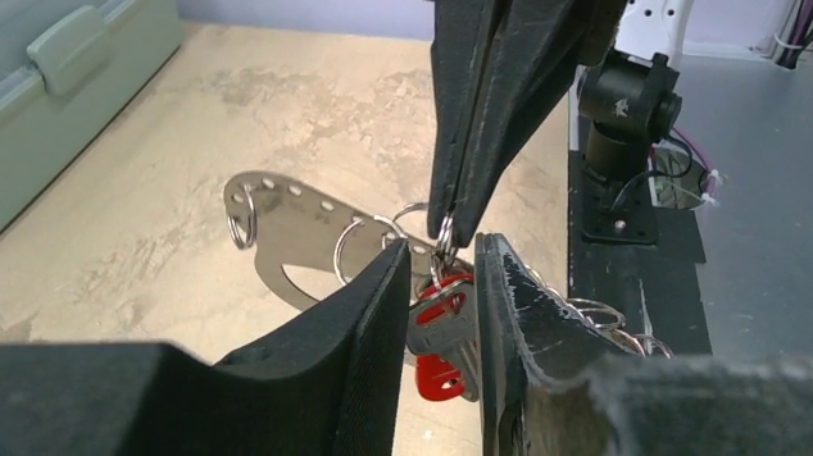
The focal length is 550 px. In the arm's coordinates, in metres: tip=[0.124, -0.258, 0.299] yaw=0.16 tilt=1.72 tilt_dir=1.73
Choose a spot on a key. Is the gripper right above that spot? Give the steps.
Key: pixel (435, 331)
Where the gripper would land: (449, 243)
Offset right in the picture ≈ -0.005 m
Offset up in the picture ≈ -0.011 m
Picture right, in the arm's axes = (cos(yaw), sin(yaw)) = (cos(0.16), sin(0.16)) = (0.987, 0.159)
Picture up, in the arm's axes = (-sin(yaw), cos(yaw)) = (-0.159, 0.987)
Move = offset right × picture right + offset up × picture up = -0.005 × (0.987, 0.159) + (-0.011) × (-0.159, 0.987) = (-0.003, -0.012) m
New position = tip + move = (0.124, -0.258) + (-0.003, -0.012) = (0.121, -0.270) m
Distance to move = √((-0.003)² + (-0.012)²) = 0.012 m
Lined up (within 0.02 m)? 0.012 < 0.02, so yes
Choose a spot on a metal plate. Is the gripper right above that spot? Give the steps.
Metal plate: pixel (301, 219)
Where the gripper would land: (449, 243)
Offset right in the picture ≈ -0.046 m
Offset up in the picture ≈ 0.017 m
Picture right, in the arm's axes = (cos(yaw), sin(yaw)) = (cos(0.16), sin(0.16)) = (0.987, 0.159)
Picture up, in the arm's axes = (-sin(yaw), cos(yaw)) = (-0.159, 0.987)
Move = offset right × picture right + offset up × picture up = -0.046 × (0.987, 0.159) + 0.017 × (-0.159, 0.987) = (-0.048, 0.009) m
New position = tip + move = (0.124, -0.258) + (-0.048, 0.009) = (0.076, -0.249) m
Distance to move = √((-0.048)² + 0.009²) = 0.049 m
Lined up (within 0.02 m)? 0.049 ≥ 0.02, so no
